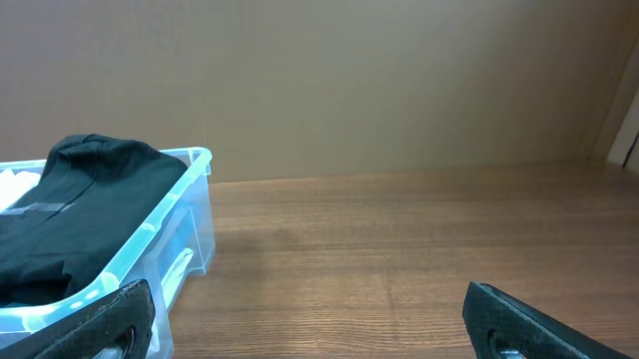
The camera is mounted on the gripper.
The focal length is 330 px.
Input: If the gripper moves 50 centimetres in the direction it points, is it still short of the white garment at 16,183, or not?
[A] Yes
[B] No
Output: [B] No
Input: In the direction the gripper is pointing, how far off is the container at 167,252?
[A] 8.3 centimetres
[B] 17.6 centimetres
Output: [B] 17.6 centimetres
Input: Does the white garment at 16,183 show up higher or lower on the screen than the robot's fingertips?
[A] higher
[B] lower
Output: [A] higher
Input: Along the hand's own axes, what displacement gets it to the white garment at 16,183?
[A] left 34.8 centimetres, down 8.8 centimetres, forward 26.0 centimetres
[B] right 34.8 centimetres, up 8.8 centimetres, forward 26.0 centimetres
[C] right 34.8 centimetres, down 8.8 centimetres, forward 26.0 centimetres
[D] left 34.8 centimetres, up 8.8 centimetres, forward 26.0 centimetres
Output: [A] left 34.8 centimetres, down 8.8 centimetres, forward 26.0 centimetres
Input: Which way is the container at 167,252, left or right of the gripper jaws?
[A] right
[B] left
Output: [B] left
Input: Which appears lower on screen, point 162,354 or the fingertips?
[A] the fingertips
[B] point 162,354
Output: [B] point 162,354
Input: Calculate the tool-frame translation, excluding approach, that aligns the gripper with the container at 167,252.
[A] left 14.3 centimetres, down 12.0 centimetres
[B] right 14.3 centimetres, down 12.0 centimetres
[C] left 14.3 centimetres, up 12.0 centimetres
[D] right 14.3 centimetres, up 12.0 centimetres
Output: [A] left 14.3 centimetres, down 12.0 centimetres
